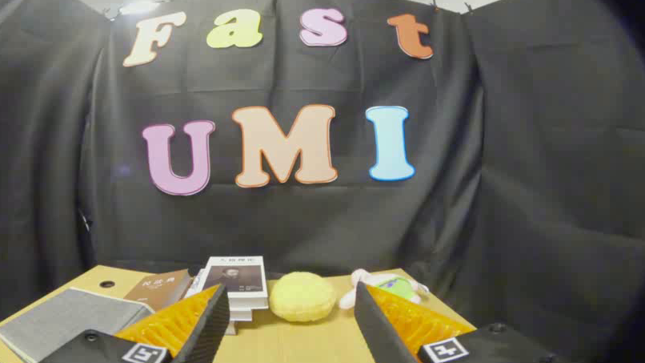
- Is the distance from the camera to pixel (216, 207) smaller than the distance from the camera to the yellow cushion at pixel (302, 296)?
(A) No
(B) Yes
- (A) No
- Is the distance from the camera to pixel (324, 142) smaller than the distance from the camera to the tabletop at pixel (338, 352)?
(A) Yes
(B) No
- (B) No
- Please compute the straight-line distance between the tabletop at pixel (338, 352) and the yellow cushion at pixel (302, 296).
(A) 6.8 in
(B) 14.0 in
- (A) 6.8 in
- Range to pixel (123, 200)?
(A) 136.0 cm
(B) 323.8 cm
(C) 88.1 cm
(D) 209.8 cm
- (C) 88.1 cm
